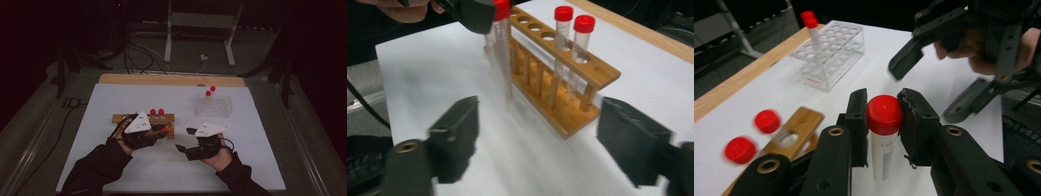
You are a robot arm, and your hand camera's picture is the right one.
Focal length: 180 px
The range offset of point column 704, row 135 beyond the red cap seen at column 882, row 122 is 9 inches.
Out of point column 956, row 7 and point column 858, row 40, the one further from the camera is point column 858, row 40.
The red cap seen at column 882, row 122 and point column 858, row 40 sit about 17 inches from each other.
When point column 952, row 38 and point column 757, row 44 are compared by distance to the camera, the closer is point column 952, row 38.
The distance from the camera to point column 709, row 59 comes out to 64 inches.
Looking through the camera, point column 776, row 8 is about 87 inches away.
The distance separating point column 776, row 8 and point column 757, row 44 is roughly 28 inches.
